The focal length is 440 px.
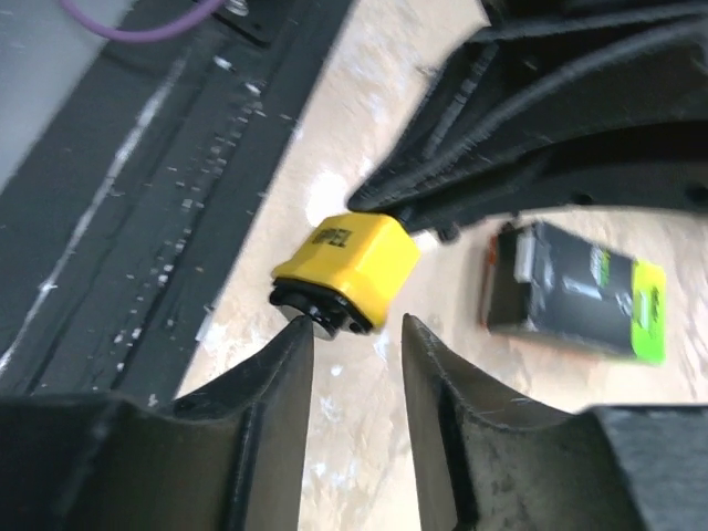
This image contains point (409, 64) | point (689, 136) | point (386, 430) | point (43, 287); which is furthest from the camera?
point (409, 64)

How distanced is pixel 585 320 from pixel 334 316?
316 millimetres

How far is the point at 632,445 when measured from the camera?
0.104ft

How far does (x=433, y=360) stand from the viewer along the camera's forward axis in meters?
0.099

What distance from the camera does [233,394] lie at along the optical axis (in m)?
0.080

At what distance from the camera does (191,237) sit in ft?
1.060

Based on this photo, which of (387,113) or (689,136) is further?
(387,113)

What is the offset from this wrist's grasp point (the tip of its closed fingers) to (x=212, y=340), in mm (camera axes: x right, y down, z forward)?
(-109, 32, 171)

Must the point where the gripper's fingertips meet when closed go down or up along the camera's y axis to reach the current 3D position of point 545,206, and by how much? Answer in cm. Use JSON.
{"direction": "up", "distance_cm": 4.1}

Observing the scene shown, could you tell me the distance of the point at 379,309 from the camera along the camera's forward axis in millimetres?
139

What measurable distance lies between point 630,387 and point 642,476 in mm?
578

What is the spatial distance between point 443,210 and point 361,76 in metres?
0.299

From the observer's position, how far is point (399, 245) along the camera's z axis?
14.6 cm

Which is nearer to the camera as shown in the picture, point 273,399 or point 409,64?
point 273,399

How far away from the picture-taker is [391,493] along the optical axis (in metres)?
0.362

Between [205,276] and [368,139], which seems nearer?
[205,276]

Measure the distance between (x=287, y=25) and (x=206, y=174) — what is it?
0.159 m

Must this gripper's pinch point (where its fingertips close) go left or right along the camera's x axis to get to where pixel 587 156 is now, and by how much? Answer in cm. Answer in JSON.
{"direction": "right", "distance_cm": 7.0}

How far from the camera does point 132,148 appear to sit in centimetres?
30.8

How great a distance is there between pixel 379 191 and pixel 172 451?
0.133m

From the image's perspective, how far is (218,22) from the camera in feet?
1.150

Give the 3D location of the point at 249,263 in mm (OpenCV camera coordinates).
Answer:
(-88, -6, 339)

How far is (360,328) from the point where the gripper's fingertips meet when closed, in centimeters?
0.7

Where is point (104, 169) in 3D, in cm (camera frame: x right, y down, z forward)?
(-17.8, -7.1, 29.8)

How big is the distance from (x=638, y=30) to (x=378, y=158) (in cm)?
30.3

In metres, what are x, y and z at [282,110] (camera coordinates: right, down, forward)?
(-0.068, -0.138, 0.370)

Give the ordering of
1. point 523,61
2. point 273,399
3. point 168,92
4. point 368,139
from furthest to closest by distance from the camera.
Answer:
point 368,139 → point 168,92 → point 523,61 → point 273,399
